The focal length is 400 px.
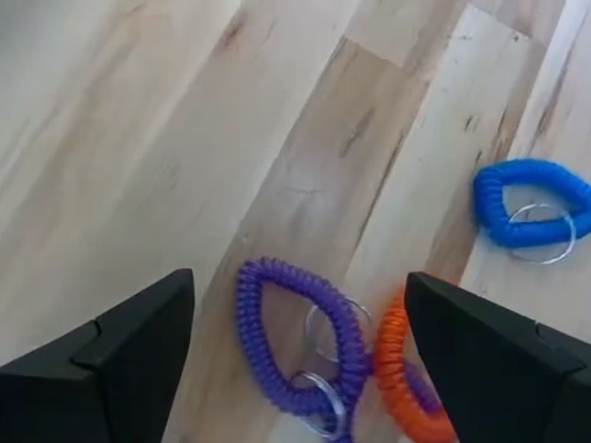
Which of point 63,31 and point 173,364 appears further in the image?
point 63,31

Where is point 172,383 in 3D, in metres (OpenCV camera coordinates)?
(-0.028, 0.036, 0.087)

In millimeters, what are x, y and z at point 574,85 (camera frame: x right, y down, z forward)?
(130, -64, 197)

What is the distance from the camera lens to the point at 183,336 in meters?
0.093

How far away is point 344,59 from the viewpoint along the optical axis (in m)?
0.173

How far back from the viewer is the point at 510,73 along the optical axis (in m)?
0.191

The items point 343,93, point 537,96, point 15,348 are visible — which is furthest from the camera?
point 537,96

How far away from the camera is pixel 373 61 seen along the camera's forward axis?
176 mm

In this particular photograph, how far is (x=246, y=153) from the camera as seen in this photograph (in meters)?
0.156

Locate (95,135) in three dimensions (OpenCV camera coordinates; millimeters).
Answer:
(-75, -33, 144)

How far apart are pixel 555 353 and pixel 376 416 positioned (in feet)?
0.317

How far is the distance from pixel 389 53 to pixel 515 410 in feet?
0.498

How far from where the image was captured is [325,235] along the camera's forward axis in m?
0.157

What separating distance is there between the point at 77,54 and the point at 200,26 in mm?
50

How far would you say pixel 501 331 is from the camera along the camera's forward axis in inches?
2.88

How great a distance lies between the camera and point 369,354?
0.142 m

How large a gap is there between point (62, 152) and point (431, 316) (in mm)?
135

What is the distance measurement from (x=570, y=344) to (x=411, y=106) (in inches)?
5.02

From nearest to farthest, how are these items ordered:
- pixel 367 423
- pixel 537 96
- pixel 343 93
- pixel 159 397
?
pixel 159 397
pixel 367 423
pixel 343 93
pixel 537 96

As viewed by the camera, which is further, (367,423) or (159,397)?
(367,423)

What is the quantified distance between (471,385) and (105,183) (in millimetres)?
130

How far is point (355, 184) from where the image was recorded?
6.44 inches

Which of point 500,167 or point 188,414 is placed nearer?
point 188,414
